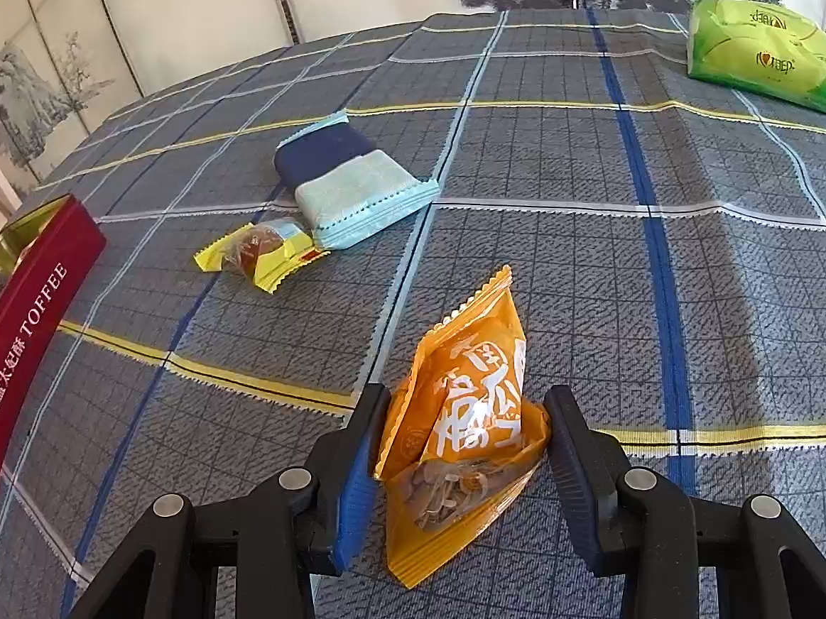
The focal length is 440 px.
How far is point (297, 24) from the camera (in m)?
0.648
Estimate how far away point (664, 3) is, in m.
0.527
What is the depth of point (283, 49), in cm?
54.0
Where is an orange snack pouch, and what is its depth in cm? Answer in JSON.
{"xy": [461, 440], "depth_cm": 9.7}
